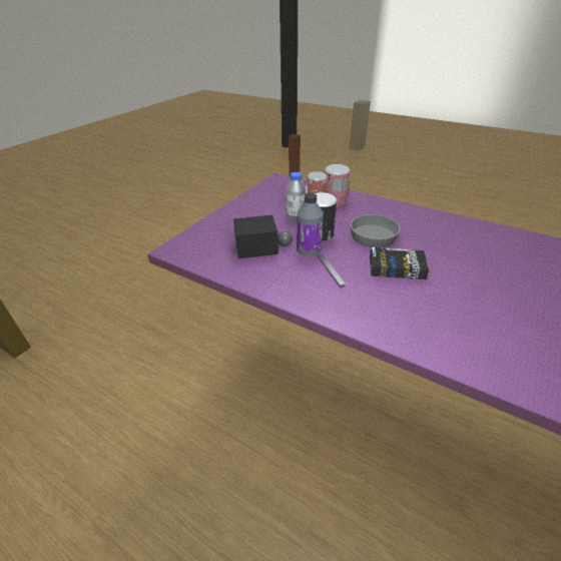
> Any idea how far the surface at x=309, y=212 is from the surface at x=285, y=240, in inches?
4 in
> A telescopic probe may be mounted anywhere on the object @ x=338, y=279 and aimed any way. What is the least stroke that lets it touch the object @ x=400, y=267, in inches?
3 in
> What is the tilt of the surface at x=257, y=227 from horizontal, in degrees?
1°
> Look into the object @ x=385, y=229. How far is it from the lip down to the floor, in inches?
1 in
